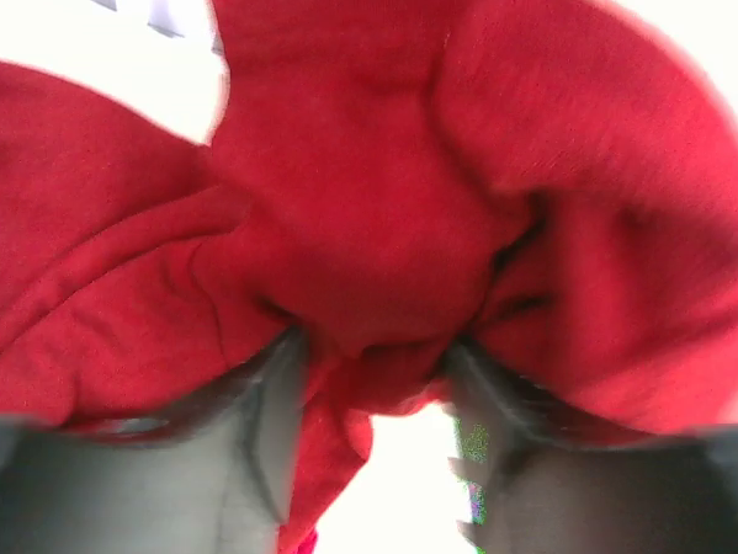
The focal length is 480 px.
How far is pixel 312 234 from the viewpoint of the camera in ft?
0.401

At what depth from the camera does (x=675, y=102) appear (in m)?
0.091

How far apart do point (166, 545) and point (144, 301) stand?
12.7cm

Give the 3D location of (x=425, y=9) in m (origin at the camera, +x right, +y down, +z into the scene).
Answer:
(0.012, -0.058, 0.103)

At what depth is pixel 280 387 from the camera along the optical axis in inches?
3.67

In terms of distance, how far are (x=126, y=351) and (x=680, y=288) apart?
150 millimetres

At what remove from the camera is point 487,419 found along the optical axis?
76 mm

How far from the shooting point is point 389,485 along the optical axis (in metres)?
0.206

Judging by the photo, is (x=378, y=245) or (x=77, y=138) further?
(x=77, y=138)

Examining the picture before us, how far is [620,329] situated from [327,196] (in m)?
0.075

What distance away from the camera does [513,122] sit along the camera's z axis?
0.332 ft

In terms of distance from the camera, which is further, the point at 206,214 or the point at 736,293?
the point at 206,214

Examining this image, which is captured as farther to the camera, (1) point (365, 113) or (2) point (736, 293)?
(1) point (365, 113)

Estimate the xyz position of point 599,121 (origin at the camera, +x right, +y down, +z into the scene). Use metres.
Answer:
(0.046, -0.031, 0.094)

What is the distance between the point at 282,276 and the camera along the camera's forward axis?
5.11 inches

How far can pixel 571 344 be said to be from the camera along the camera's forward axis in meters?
0.112

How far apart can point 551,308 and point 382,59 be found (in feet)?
0.234

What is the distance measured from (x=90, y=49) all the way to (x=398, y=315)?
0.135 meters

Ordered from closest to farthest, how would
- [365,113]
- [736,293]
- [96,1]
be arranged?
1. [736,293]
2. [365,113]
3. [96,1]

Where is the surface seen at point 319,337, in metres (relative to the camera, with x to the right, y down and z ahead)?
(-0.013, 0.016, 0.129)

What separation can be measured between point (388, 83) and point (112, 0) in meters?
0.102

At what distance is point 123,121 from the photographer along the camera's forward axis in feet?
0.529

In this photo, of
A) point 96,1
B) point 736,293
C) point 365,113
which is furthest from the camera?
point 96,1
